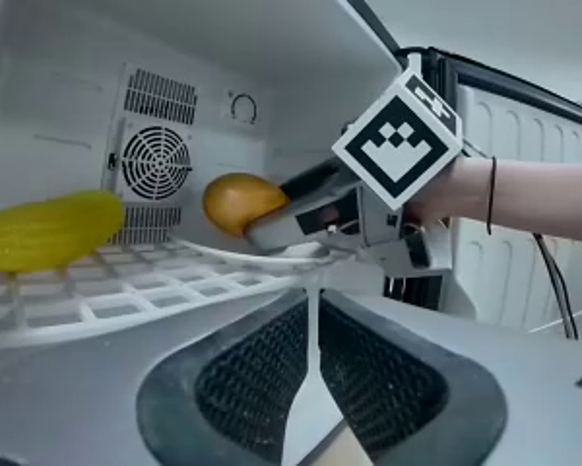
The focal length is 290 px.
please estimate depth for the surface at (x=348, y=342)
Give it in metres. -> roughly 0.100 meters
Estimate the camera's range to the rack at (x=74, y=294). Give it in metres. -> roughly 0.165 meters
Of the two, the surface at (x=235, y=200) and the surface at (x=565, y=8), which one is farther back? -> the surface at (x=565, y=8)
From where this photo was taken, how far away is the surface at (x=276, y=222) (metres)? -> roughly 0.245 meters
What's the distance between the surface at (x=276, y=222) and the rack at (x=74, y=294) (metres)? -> roughly 0.152 meters
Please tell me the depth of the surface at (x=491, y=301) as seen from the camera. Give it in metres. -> roughly 0.353 meters
